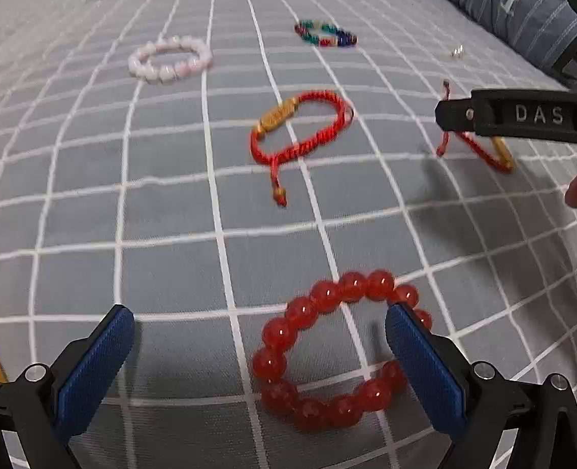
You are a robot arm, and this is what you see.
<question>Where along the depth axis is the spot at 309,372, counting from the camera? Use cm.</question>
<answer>The spot at 309,372 sits 12 centimetres from the camera.</answer>
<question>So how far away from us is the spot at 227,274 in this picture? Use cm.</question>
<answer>The spot at 227,274 lies at roughly 14 centimetres from the camera.</answer>
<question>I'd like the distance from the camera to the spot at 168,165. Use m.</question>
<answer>In this image, the depth of the spot at 168,165 is roughly 0.16 metres.</answer>
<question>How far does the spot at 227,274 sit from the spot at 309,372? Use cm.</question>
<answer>As the crow flies, the spot at 309,372 to the spot at 227,274 is 6 centimetres.</answer>
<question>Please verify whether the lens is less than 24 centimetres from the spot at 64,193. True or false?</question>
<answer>True</answer>
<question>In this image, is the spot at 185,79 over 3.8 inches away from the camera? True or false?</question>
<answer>True</answer>
